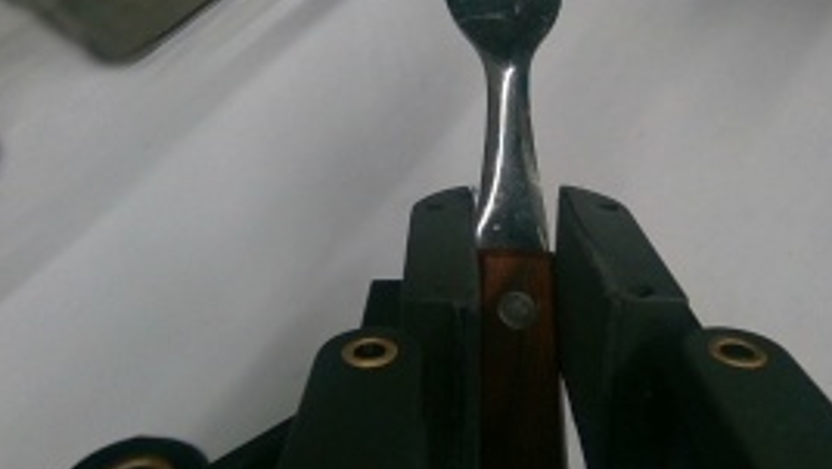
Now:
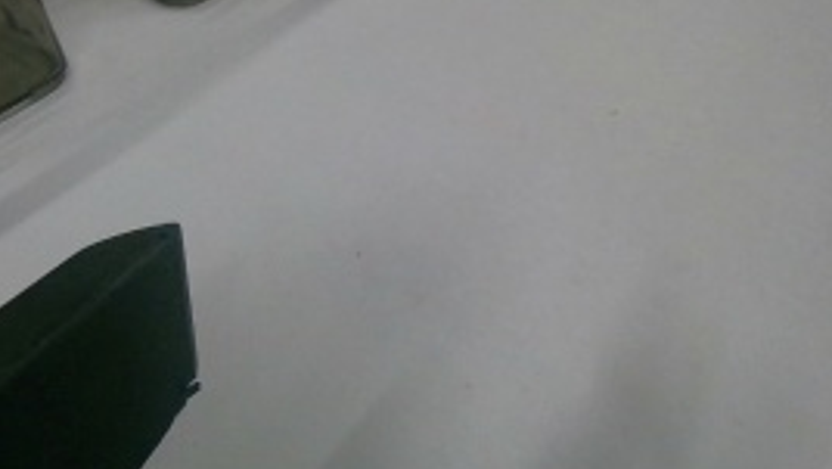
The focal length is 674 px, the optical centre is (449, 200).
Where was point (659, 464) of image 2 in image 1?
out of view
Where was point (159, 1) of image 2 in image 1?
[97, 58]
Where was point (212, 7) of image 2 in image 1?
[155, 63]
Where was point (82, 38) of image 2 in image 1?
[14, 109]
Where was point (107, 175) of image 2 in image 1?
[40, 283]
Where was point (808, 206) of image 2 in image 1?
[782, 297]
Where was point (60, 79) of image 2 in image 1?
out of view
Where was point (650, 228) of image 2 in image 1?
hidden
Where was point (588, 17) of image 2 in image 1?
[562, 60]
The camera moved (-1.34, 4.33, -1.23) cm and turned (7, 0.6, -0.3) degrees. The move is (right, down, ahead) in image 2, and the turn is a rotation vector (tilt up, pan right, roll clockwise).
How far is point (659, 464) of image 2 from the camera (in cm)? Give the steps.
In image 1: out of view, so can't triangulate
Depth by eye ≈ 12.9 cm
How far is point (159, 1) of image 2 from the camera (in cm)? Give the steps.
In image 1: (97, 58)
Lens distortion: small
With the camera's turn undone = (97, 58) rotated by (-7, -0.6, 0.3) degrees = (95, 140)
Parallax in y = 140 - 1 = 139 px
Pixels from centre = 140 - 200 = -60 px
Depth = (focal length · move down - pixels from centre · move ahead) / parallax = (674 · 4.33 - (-60) · (-1.23)) / 139 = (2918.42 - 73.8) / 139 = 2844.62 / 139 = 20.5 cm
